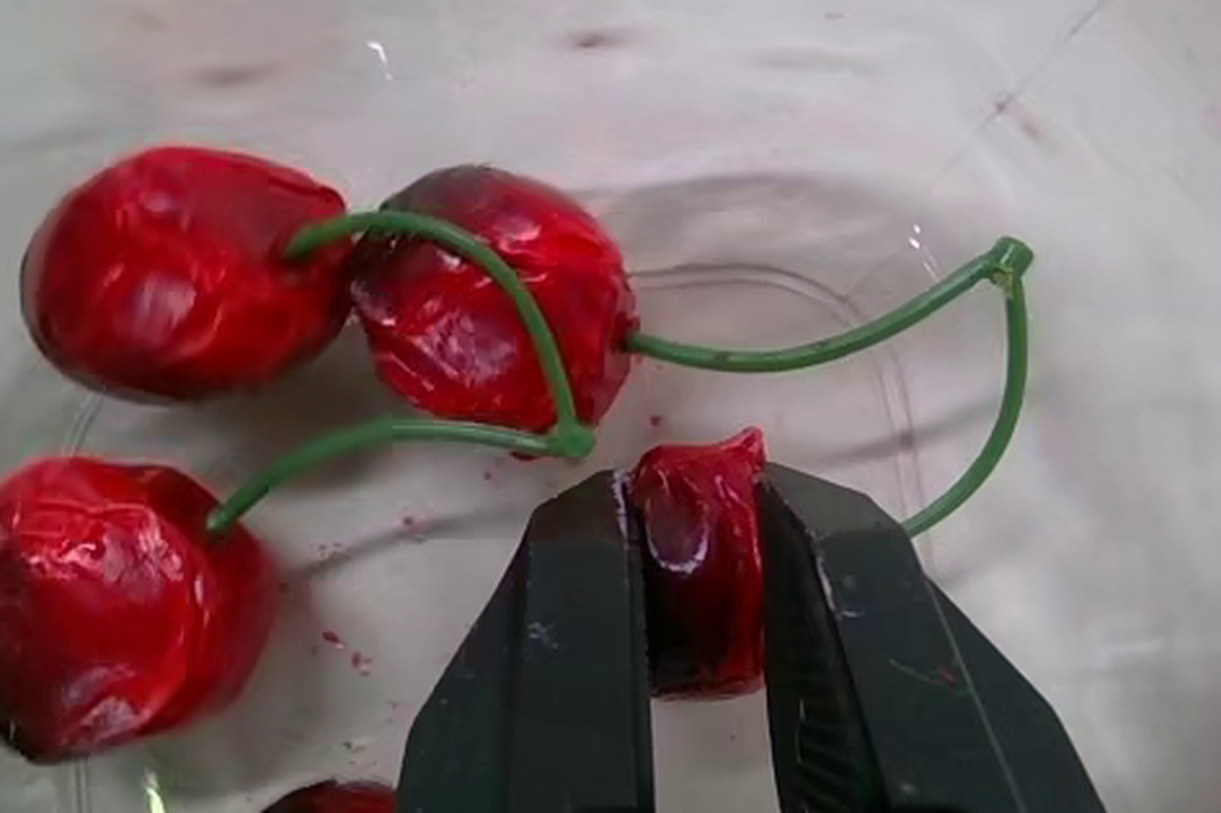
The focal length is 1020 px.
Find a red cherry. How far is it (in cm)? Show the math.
Location: (96, 623)
Opposite edges: (31, 465), (162, 728)
Apparent size = √((162 - 31)² + (728 - 465)²) = 294 px
Physical size ≈ 2.9 cm
Distance from the camera = focal length × physical size / apparent size = 1020 × 2.9 / 294 = 10.1 cm
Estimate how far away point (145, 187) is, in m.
0.098
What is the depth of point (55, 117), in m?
0.127
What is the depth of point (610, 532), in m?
0.086
